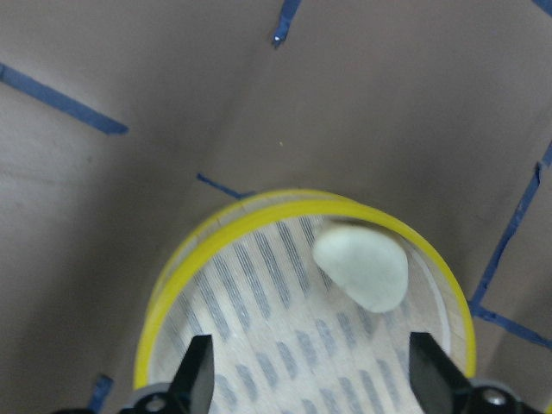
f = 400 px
Depth to the surface at (172, 299), please. A rough figure will do. Don't use digits. Answer: two hundred thirty-four millimetres
What is the depth value of the surface at (292, 364)? A rough figure will do. Don't use digits. Answer: two hundred seventy-five millimetres
depth check: the surface at (473, 285) beyond the surface at (438, 388)? Answer: yes
For the log: distance between the surface at (172, 299) and the surface at (438, 388)? A rough figure will do. Don't use digits. Answer: one hundred fifty-seven millimetres
